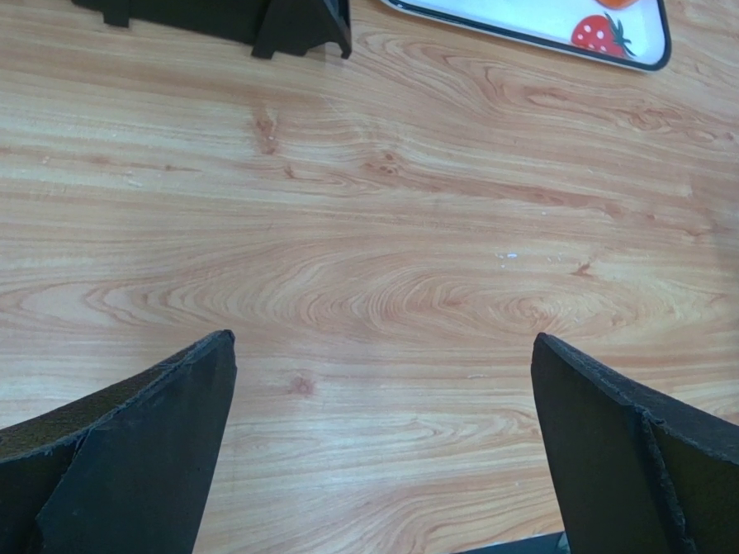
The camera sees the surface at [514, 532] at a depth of 0.38m.
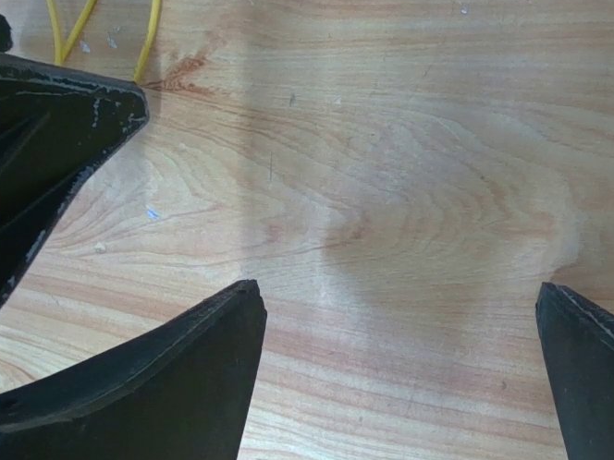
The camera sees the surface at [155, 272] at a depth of 0.20m.
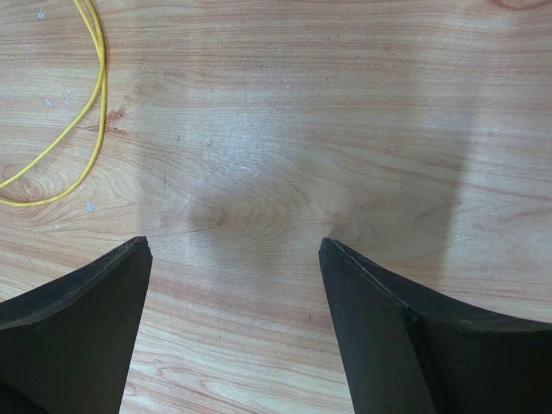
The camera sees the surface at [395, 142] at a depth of 0.14m.
